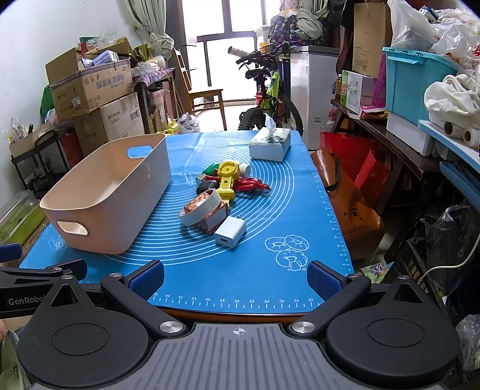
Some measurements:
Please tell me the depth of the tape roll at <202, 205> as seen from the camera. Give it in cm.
36 cm.
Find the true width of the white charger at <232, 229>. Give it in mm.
I'd estimate 39 mm.
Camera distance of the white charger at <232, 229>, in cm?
It's roughly 36 cm from the lens.
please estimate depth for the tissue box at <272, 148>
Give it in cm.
It's 56 cm away.
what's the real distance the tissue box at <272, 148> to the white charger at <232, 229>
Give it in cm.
Estimated: 30 cm.
